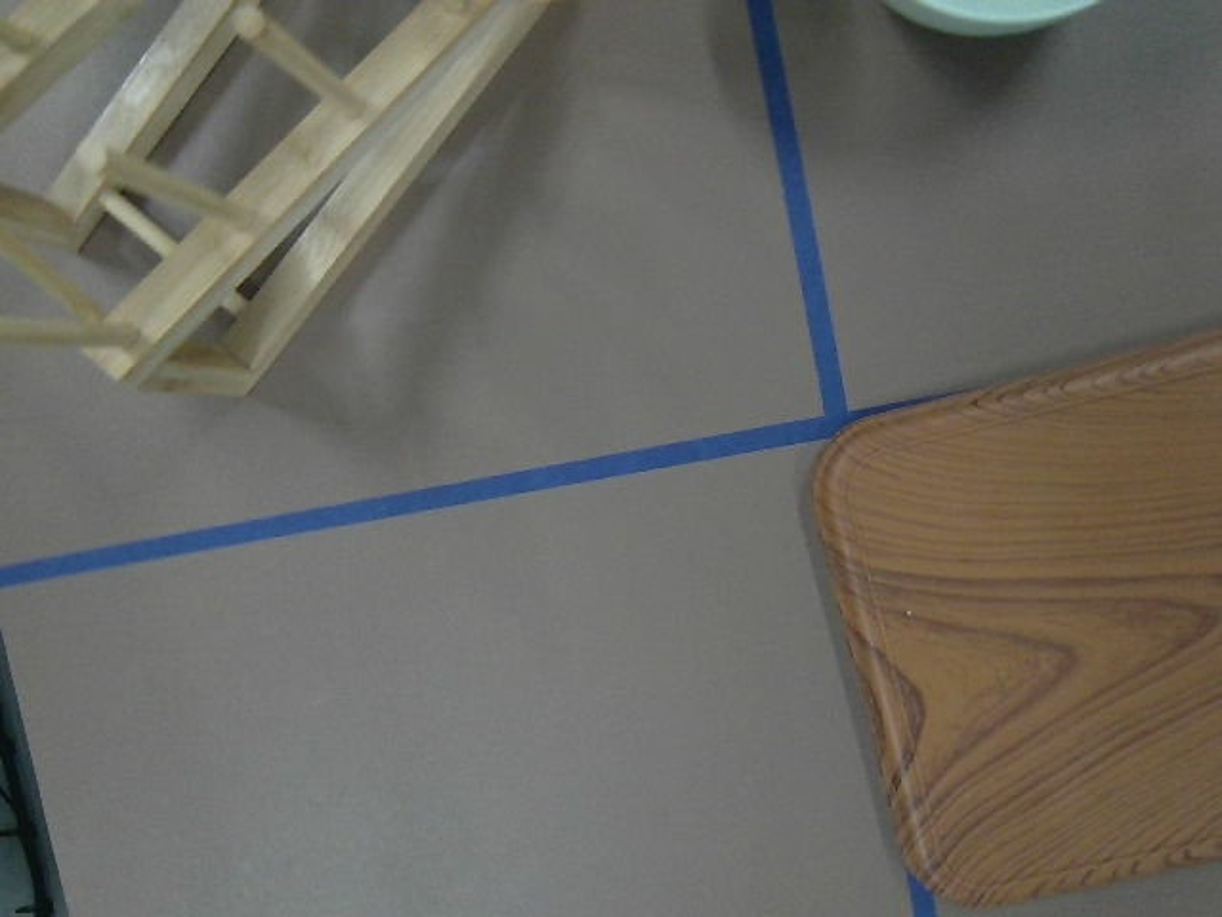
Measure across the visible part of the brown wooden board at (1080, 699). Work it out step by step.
True size ~ 21.2 cm
Edges: (1010, 384), (1120, 877)
Size in pixels = sqrt((1120 - 1010)**2 + (877 - 384)**2) = 505 px
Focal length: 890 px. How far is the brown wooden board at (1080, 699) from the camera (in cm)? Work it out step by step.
Distance from the camera = focal length * true size / size in pixels = 890 * 21.2 / 505 = 37.4 cm
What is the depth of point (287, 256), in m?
0.378
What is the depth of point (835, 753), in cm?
38.7
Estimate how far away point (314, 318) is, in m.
0.395
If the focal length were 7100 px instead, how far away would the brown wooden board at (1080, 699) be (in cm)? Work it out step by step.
Distance from the camera = focal length * true size / size in pixels = 7100 * 21.2 / 505 = 298.1 cm
